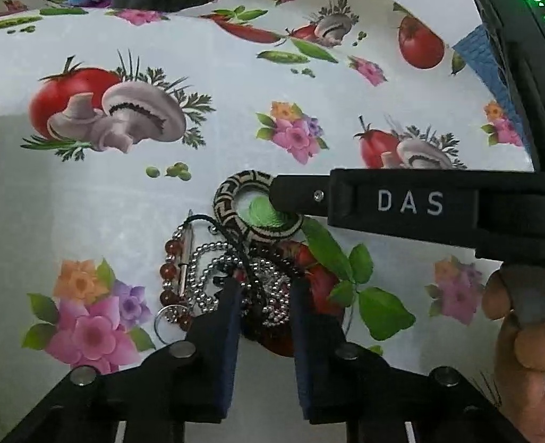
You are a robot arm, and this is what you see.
Comparing how far the point at 113,5 and the point at 67,358 are from the camera, the farther is the point at 113,5.
The point at 67,358 and the point at 28,261 are 0.046 meters apart.
Of the pair the point at 199,365 and the point at 353,146, the one farther out is the point at 353,146.
Of the point at 201,433 and the point at 483,389, the one farther from the camera is the point at 483,389.
Between the point at 483,389 and the point at 201,433, the distance is 0.198 meters.
The depth at the point at 28,261 is 0.115 meters.
The point at 113,5 and the point at 353,146 sit about 0.782 meters from each other.
